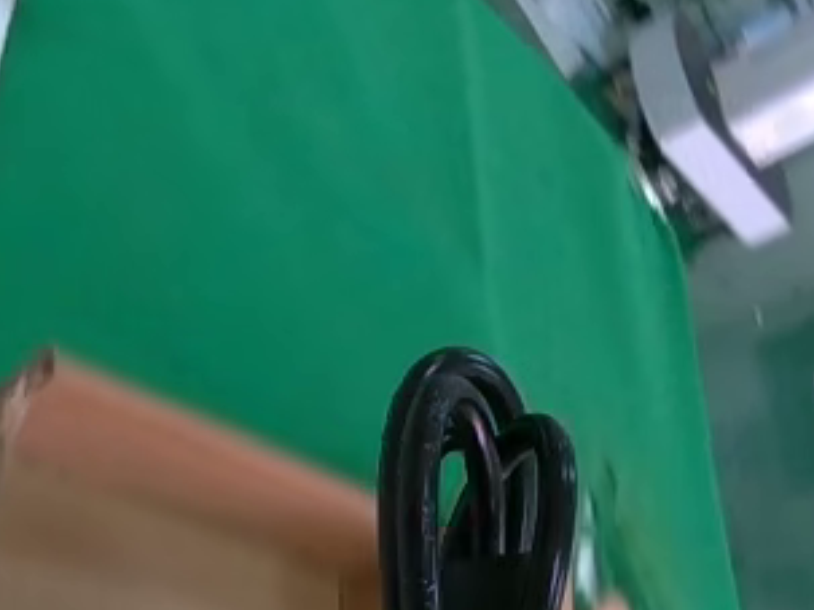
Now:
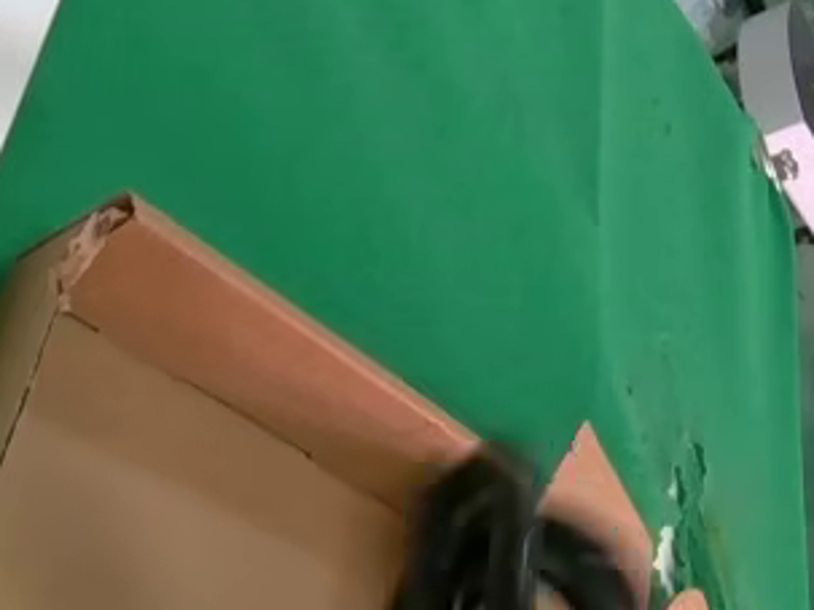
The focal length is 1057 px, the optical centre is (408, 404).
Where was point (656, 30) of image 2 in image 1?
[524, 89]
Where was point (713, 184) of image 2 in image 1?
[596, 220]
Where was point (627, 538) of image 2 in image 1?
hidden
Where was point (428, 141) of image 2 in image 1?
[317, 236]
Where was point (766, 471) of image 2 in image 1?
[679, 477]
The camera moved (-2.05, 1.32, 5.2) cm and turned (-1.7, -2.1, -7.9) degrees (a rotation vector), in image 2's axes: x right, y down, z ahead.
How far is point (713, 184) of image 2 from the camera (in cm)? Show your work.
Match in image 1: (596, 220)
Lens distortion: small
Without the rotation = (596, 220) rotated by (1.7, 2.1, 7.9) degrees = (663, 217)
Disparity in x = 663 − 713 = -50 px
Pixels from centre = 663 − 408 = 255 px
Depth = (focal length × move right − pixels from centre × move ahead) / disparity = (1057 × (-2.05) − 255 × 5.2) / (-50) = (-2166.85 − 1326) / (-50) = -3492.85 / (-50) = 69.9 cm
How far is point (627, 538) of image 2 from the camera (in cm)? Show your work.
Match in image 1: hidden, so can't triangulate
Depth by eye ≈ 45.5 cm
